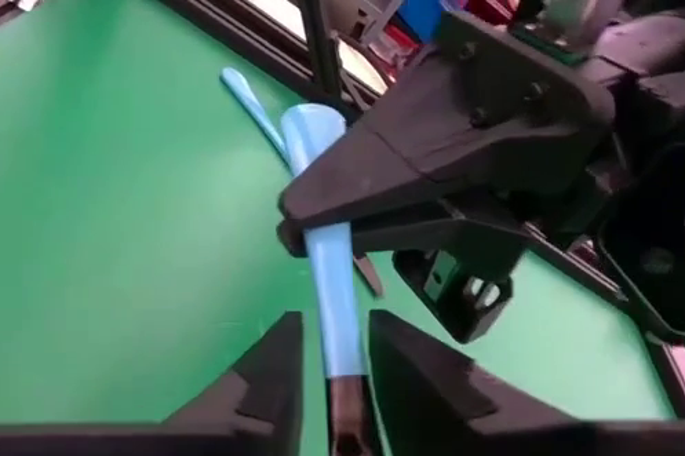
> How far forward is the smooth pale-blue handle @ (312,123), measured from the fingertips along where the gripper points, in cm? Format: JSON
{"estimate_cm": 3.8}
